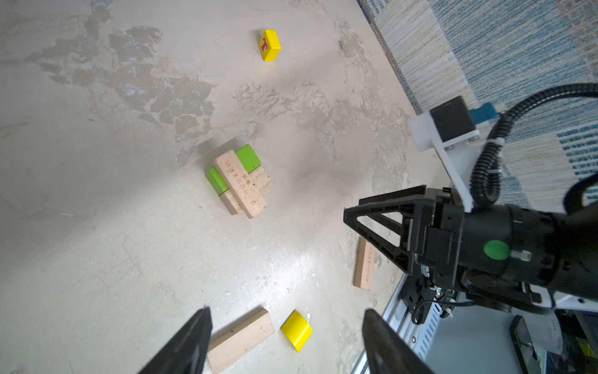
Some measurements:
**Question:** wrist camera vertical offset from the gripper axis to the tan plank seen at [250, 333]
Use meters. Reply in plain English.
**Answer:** To bring the jaws onto the tan plank seen at [250, 333] vertically in the wrist view, the gripper should travel 0.168 m down.

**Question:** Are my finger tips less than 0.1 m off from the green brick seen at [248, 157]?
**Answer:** no

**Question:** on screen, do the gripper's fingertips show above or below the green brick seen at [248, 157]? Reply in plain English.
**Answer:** The gripper's fingertips appear below the green brick seen at [248, 157] in the picture.

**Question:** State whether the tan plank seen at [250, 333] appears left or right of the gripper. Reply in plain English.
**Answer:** For alignment with the tan plank seen at [250, 333], the direction of travel is left.

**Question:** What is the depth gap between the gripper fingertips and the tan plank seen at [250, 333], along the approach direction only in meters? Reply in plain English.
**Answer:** Moving straight along its axis, the tool tip reaches the level of the tan plank seen at [250, 333] after 0.082 m.

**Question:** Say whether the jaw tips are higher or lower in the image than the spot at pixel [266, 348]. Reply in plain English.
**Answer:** In the image, the jaw tips appear higher than the spot at pixel [266, 348].

